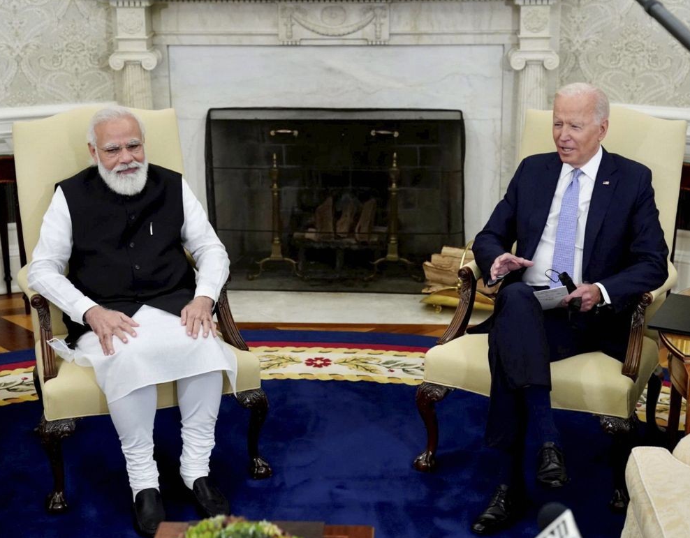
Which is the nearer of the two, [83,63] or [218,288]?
[218,288]

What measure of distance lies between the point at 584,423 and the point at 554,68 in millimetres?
2016

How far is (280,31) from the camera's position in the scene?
4.68 m

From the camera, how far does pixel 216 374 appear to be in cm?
264

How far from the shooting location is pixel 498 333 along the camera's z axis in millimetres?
2556

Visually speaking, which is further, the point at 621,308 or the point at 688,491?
the point at 621,308

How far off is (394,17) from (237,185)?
1.25 meters

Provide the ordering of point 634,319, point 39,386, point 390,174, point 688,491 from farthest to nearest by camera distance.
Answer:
point 390,174 → point 39,386 → point 634,319 → point 688,491

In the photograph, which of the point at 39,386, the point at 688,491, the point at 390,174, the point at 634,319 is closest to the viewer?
the point at 688,491

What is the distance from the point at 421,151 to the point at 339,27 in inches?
30.2

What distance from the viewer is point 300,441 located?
10.2 ft

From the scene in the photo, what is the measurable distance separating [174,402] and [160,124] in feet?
3.40

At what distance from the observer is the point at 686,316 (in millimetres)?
2378

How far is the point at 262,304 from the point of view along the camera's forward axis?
15.3 feet

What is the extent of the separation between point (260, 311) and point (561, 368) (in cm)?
222

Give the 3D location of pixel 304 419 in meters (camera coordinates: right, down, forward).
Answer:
(-0.15, 0.54, 3.29)

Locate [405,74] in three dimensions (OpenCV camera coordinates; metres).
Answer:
(0.31, -1.01, 4.72)

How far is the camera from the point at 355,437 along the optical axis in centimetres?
315

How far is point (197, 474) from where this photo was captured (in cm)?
266

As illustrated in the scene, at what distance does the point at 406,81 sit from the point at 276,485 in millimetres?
2569

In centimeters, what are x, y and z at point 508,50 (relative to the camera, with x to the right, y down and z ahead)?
(83, -110, 461)

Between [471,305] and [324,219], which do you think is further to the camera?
[324,219]

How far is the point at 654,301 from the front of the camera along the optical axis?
2.87 metres
